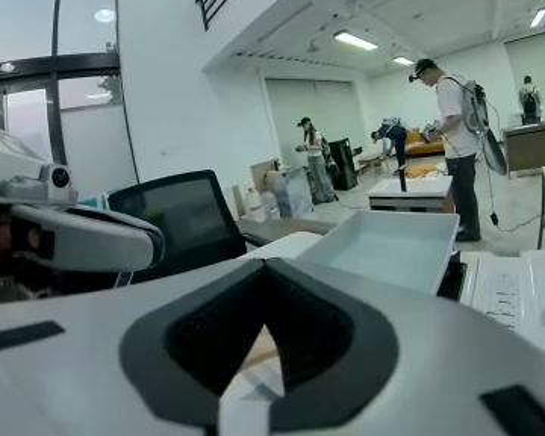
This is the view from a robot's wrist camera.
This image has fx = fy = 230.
Q: Report the depth value at the pan at [388, 249]. Report lengths in meters. Round it. Digits only.
A: 0.3
Q: Estimate the camera's range to the surface at [159, 133]. Report lengths in meters. Round it. Digits only.
A: 2.7
Q: How far is the surface at [318, 18] from where the picture was taken, in meters? Round it. Digits only.
A: 2.3
